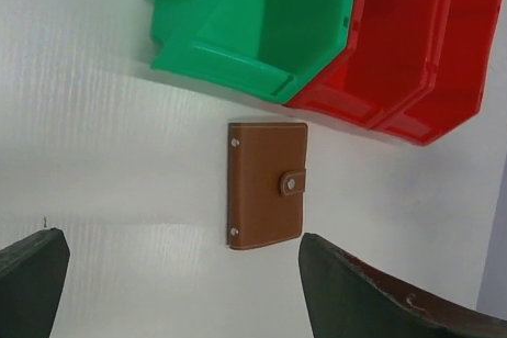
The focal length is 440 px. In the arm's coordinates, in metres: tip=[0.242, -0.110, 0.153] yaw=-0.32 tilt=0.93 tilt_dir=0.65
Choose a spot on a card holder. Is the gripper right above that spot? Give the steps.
Card holder: pixel (268, 184)
Spot straight below the gripper: (43, 183)
Error right in the image: about 0.179 m
Error up in the image: about -0.015 m
Image right, in the arm's axes = (cos(yaw), sin(yaw)) = (cos(-0.32), sin(-0.32)) = (0.949, -0.315)
Image up, in the arm's axes = (-sin(yaw), cos(yaw)) = (0.315, 0.949)
Move = error right * image right + error up * image up = 0.179 * (0.949, -0.315) + (-0.015) * (0.315, 0.949) = (0.165, -0.071) m
New position = tip + move = (0.242, -0.110) + (0.165, -0.071) = (0.407, -0.181) m
Distance to move = sqrt(0.165^2 + (-0.071)^2) = 0.180 m
Lined up (within 0.02 m)? 0.180 >= 0.02, so no
